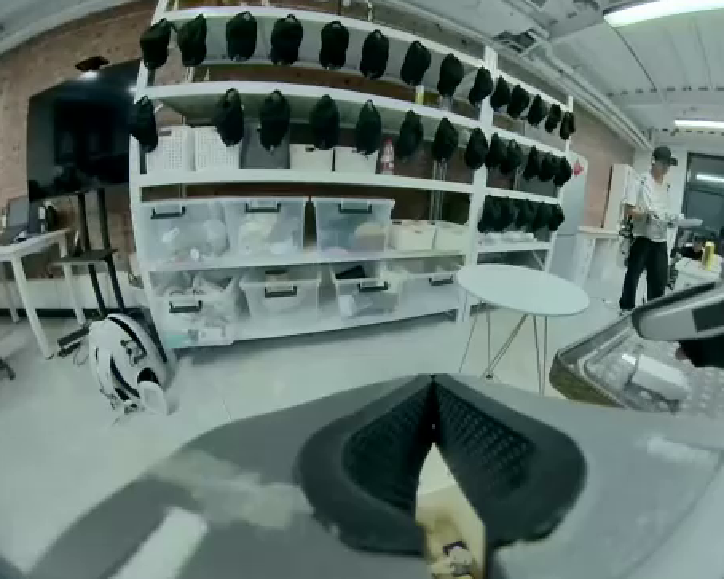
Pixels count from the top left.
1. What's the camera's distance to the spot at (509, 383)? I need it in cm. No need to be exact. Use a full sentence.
The camera is separated from the spot at (509, 383) by 113 centimeters.
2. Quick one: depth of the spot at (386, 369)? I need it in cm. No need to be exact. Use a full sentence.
Along the camera's viewing axis, the spot at (386, 369) is 136 centimeters out.
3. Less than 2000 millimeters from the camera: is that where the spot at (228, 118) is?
yes
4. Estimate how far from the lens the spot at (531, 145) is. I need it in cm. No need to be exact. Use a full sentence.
Relative to the camera, the spot at (531, 145) sits at a depth of 127 centimeters.
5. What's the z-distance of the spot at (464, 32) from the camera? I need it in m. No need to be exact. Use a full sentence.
Measured from the camera, the spot at (464, 32) is 1.23 meters away.
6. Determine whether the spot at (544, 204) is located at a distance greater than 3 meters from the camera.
no
